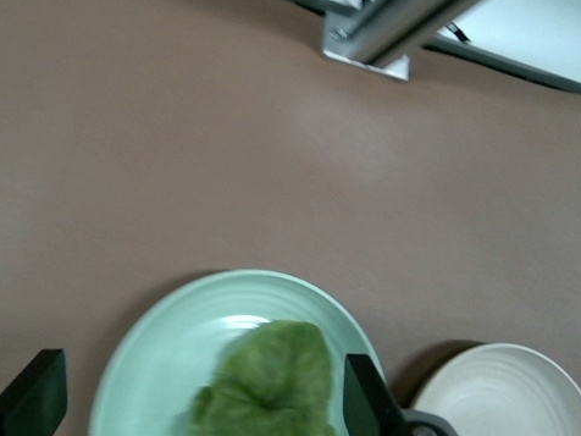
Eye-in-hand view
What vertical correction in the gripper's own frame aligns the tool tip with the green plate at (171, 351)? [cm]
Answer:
Move the gripper 5.1 cm down.
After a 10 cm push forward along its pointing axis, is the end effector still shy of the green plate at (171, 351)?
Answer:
Yes
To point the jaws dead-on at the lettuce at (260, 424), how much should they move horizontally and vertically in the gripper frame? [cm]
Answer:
Go 2.6 cm right and 9.8 cm down.
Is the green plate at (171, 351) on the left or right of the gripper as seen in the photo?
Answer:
I'm going with left.
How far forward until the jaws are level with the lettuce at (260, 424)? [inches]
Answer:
Looks like 5.3 in.
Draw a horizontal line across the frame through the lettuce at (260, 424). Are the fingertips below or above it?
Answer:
In the frame, the fingertips are above the lettuce at (260, 424).
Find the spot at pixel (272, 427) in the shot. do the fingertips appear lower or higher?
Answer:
In the shot, the fingertips appear higher than the spot at pixel (272, 427).
